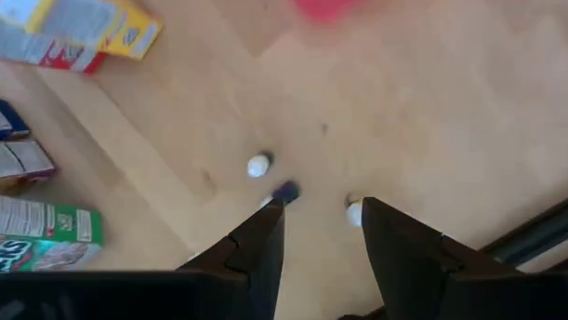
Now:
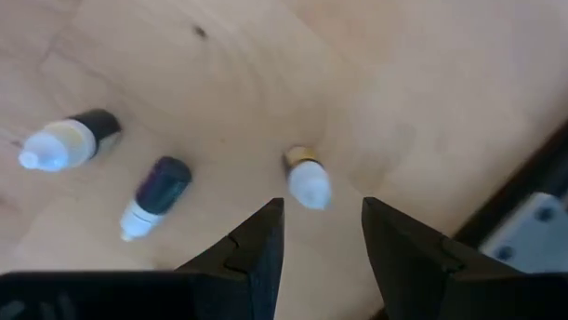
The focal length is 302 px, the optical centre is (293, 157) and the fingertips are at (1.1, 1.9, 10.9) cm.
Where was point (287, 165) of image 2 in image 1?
[347, 202]
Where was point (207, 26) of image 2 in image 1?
[329, 125]
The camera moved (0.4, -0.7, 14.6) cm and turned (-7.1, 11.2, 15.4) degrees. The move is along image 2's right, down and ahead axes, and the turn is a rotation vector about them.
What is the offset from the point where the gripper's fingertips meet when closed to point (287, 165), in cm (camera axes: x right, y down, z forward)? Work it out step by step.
In image 1: (347, 202)
Lens distortion: small, but the shift is too small to rely on once the turn is undone
Depth ≈ 16.3 cm
Right of the camera = (x − centre x) × depth ÷ focal length = (287 − 293) × 16.3 ÷ 302 = -0.3 cm
Down from the camera = (y − centre y) × depth ÷ focal length = (165 − 157) × 16.3 ÷ 302 = 0.4 cm
Offset = (right, down, depth) − fingertips = (-0.3, 0.4, 16.3) − (1.1, 1.9, 10.9) = (-1.4, -1.5, 5.4) cm
Between the fingers? no
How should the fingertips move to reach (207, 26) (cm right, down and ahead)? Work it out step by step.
In image 1: (329, 125)
Lens distortion: small
With the camera's turn undone = (329, 125) rotated by (7.1, -11.2, -15.4) degrees = (255, 86)
Parallax in y = 86 − 26 = 60 px
Pixels from centre = 86 − 157 = -71 px
Depth = (focal length × move down − pixels from centre × move ahead) ÷ parallax = (302 × (-0.7) − (-71) × 14.6) ÷ 60 = (-211.4 − (-1036.6)) ÷ 60 = 825.2 ÷ 60 = 13.8 cm
Right of the camera = (x − centre x) × depth ÷ focal length = (207 − 293) × 13.8 ÷ 302 = -3.9 cm
Down from the camera = (y − centre y) × depth ÷ focal length = (26 − 157) × 13.8 ÷ 302 = -6.0 cm
Offset = (right, down, depth) − fingertips = (-3.9, -6.0, 13.8) − (1.1, 1.9, 10.9) = (-5.0, -7.9, 2.9) cm
Between the fingers? no
